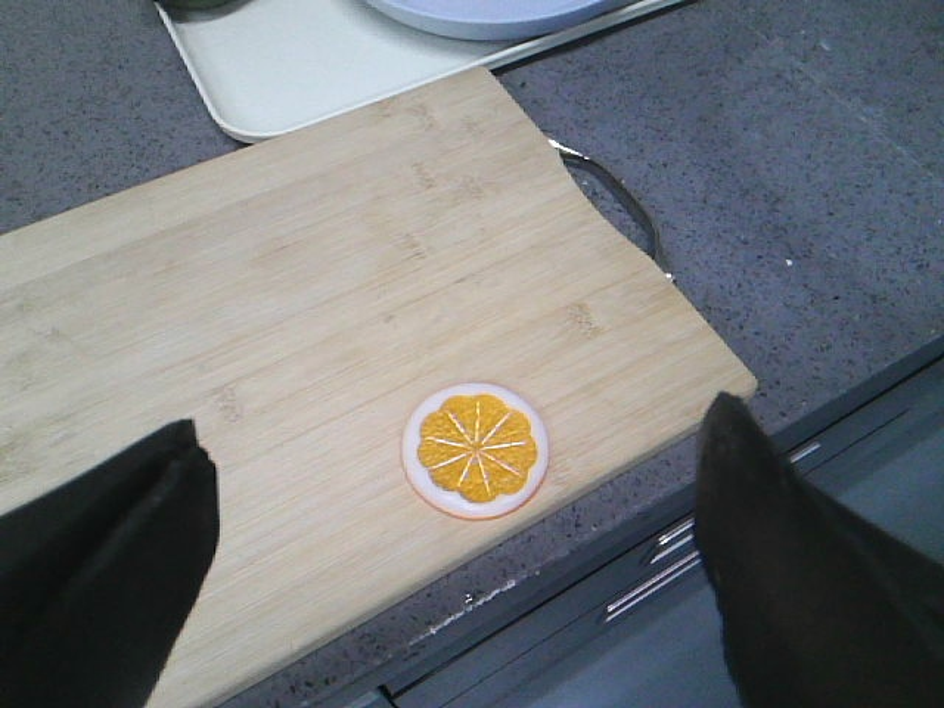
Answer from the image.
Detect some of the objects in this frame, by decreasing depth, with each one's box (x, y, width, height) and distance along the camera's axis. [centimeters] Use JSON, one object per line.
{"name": "white tray", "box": [158, 0, 523, 143], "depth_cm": 43.6}
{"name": "wooden cutting board", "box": [0, 71, 755, 636], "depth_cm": 32.9}
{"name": "orange slice coaster", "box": [403, 384, 146, 135], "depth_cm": 28.5}

